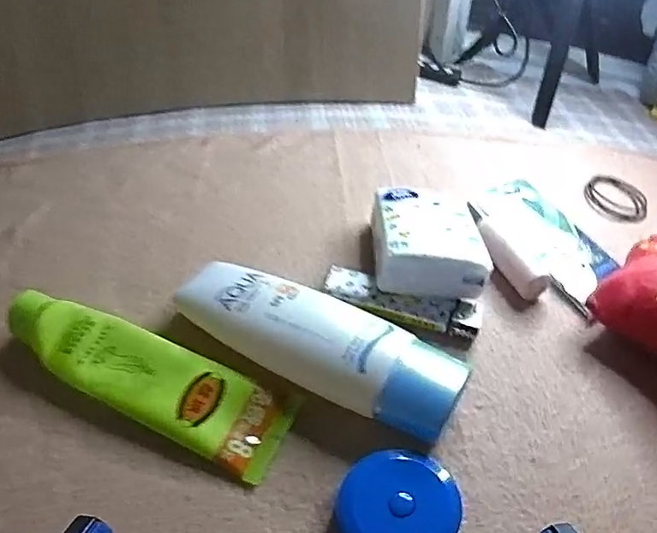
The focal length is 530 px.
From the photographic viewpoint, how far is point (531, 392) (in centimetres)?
23.9

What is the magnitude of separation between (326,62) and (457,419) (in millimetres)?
312

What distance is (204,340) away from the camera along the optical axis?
254 mm

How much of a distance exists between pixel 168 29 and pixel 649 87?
1.648 feet

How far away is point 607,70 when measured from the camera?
0.551 meters

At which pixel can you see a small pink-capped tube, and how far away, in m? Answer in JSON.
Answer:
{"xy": [510, 258], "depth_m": 0.284}

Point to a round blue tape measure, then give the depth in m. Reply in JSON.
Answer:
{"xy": [397, 508], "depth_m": 0.183}

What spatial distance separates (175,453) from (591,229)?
298 millimetres

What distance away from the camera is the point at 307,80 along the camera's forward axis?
16.80 inches

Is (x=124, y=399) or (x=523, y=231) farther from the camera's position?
(x=523, y=231)

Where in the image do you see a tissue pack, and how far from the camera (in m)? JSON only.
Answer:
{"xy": [427, 241], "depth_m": 0.256}

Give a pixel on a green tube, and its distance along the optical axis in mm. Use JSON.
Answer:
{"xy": [142, 370], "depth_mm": 225}

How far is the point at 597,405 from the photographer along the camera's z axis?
235 mm

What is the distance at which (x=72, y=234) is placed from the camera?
31.1 centimetres

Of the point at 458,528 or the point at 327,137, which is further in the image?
the point at 327,137

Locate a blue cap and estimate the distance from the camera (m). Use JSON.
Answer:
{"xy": [421, 398], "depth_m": 0.205}

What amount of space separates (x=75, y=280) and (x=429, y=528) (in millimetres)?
232

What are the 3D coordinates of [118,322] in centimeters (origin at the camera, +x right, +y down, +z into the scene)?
(-10.2, 2.5, 24.3)

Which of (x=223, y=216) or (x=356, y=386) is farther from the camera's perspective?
(x=223, y=216)

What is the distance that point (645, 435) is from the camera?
0.222 metres

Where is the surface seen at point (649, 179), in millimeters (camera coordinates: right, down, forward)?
(274, -88, 394)

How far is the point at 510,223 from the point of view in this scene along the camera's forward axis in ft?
1.021
